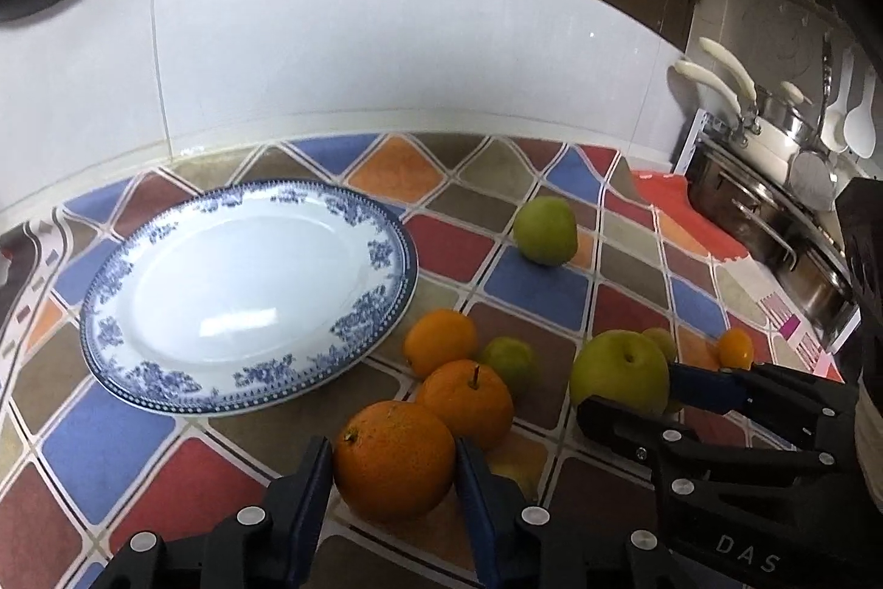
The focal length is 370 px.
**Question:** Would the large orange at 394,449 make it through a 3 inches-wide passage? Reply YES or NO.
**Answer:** YES.

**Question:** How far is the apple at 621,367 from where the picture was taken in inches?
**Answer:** Approximately 5.3 inches.

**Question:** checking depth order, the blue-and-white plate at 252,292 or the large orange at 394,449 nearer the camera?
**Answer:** The large orange is in front.

